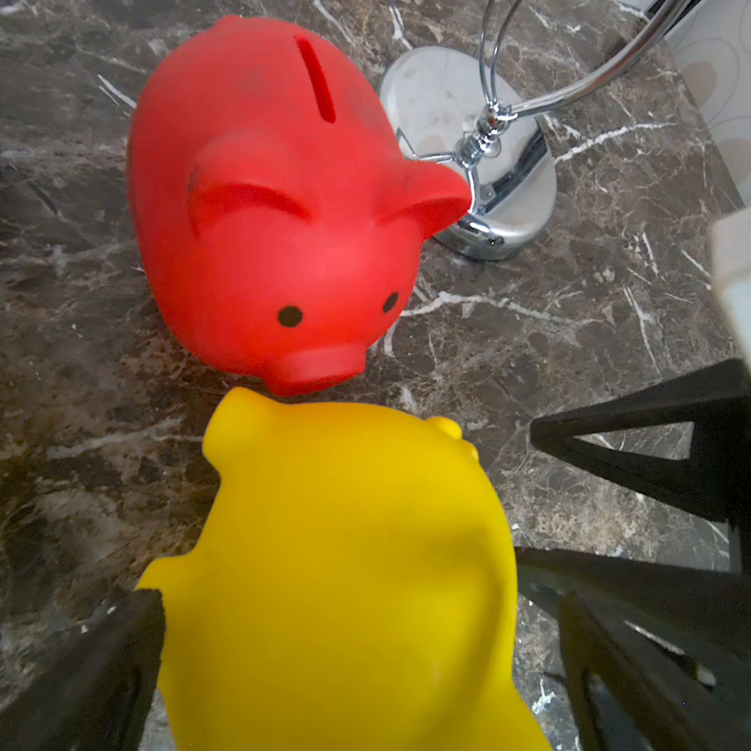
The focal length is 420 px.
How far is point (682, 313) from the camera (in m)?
0.368
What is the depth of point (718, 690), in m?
0.104
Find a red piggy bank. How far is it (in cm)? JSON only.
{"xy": [286, 212], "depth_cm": 11.4}
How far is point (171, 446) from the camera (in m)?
0.175
